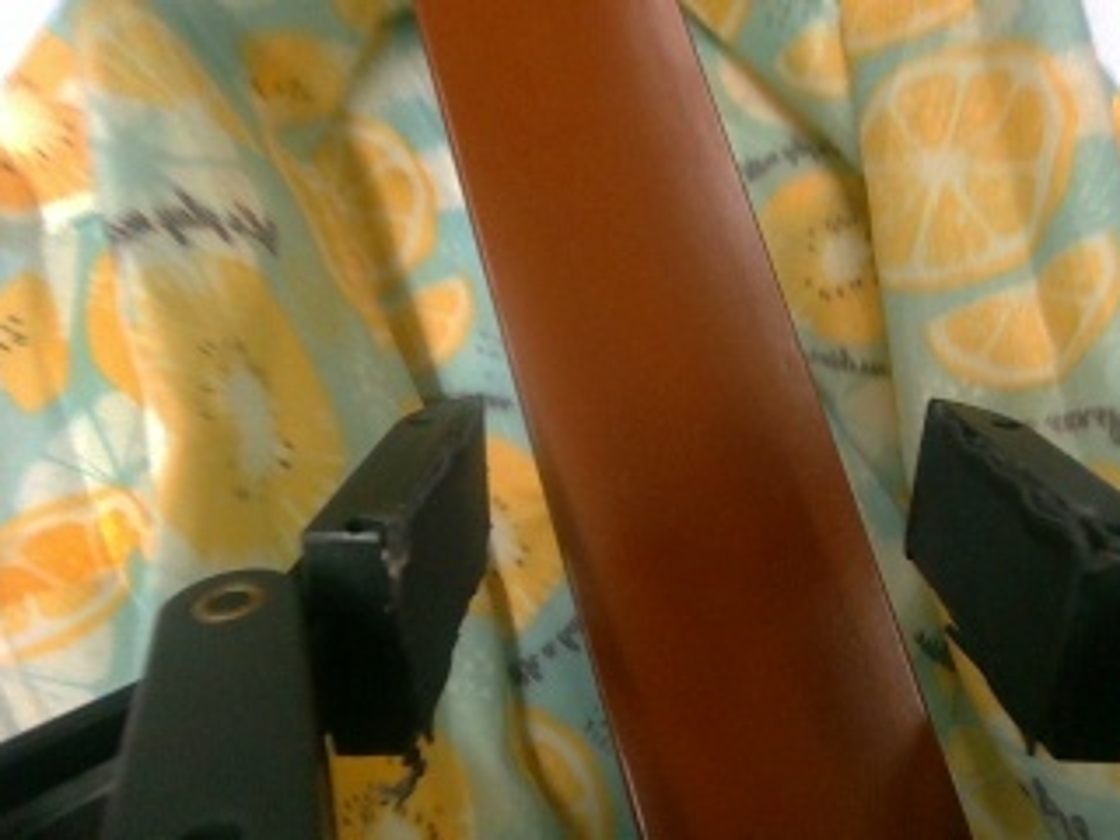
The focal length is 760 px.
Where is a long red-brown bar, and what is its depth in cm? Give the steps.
Pixel: (673, 435)
Edges: (545, 469), (811, 380)
Apparent size = sqrt((811 - 545)^2 + (469 - 380)^2) = 280 px
True size ≈ 4.3 cm
Depth = focal length * true size / apparent size = 760 * 4.3 / 280 = 11.7 cm
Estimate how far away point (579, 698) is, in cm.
16.7
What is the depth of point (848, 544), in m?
0.109
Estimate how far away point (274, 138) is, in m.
0.151
